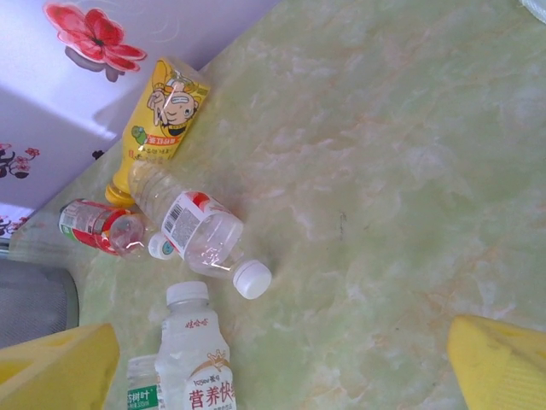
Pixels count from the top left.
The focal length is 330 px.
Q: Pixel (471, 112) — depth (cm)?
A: 25.4 centimetres
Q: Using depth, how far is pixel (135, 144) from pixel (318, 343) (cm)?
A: 31.1 centimetres
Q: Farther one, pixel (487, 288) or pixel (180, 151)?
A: pixel (180, 151)
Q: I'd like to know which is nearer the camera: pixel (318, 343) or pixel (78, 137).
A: pixel (318, 343)
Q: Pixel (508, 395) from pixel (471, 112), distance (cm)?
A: 23.8 centimetres
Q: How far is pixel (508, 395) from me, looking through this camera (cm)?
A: 7.0 centimetres
